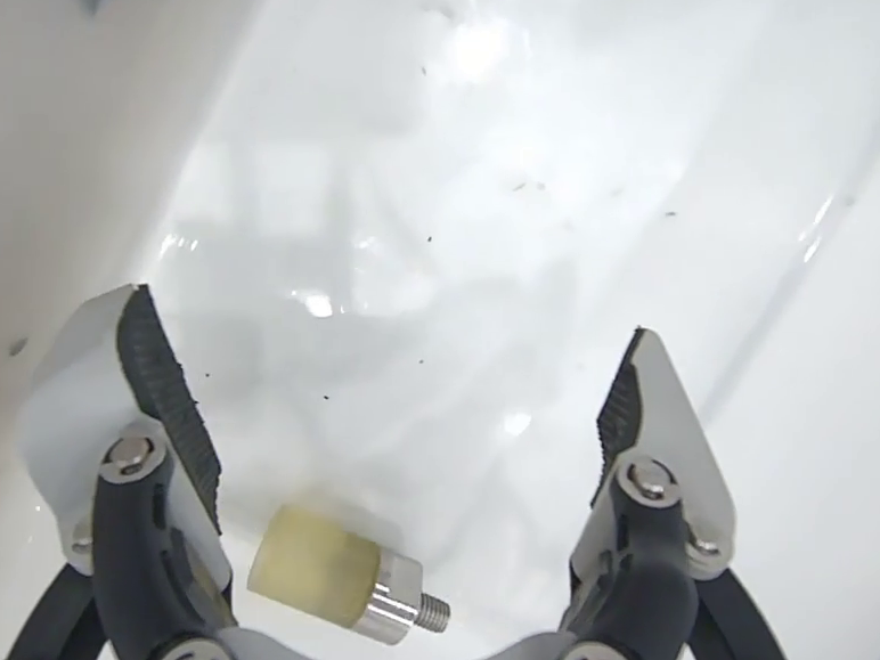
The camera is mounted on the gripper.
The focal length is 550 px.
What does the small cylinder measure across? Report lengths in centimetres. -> 2.6
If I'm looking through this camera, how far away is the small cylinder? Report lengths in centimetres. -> 15.7
